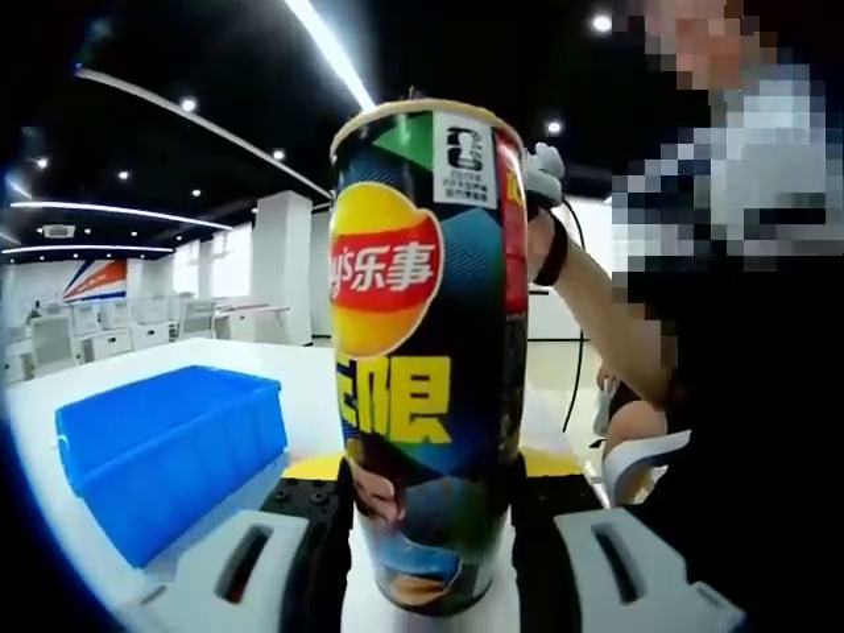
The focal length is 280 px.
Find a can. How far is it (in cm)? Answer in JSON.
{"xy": [429, 263], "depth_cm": 6.3}
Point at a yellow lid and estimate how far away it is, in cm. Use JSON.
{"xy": [412, 106], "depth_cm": 5.7}
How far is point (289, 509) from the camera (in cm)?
6.0
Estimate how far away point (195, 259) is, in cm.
456.2
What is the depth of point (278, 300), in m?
3.897
